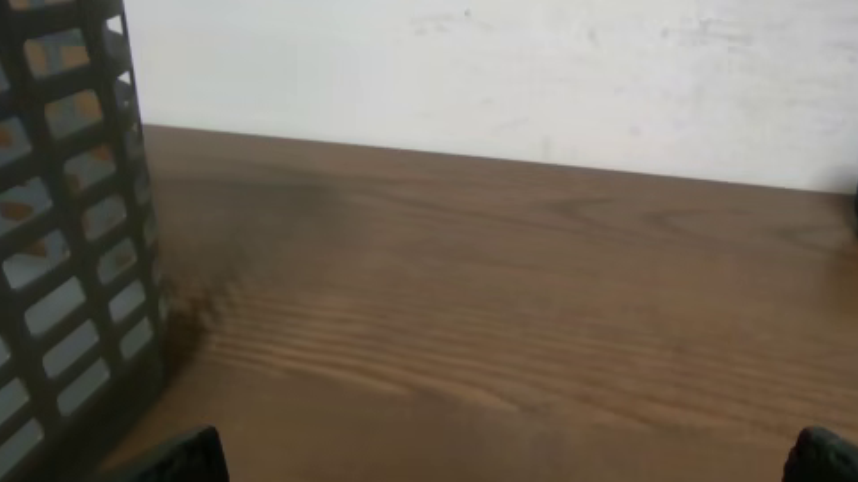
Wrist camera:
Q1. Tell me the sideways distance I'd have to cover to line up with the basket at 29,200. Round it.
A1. For the basket at 29,200: 0.17 m left.

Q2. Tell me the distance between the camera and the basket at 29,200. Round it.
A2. Close to 0.20 m.

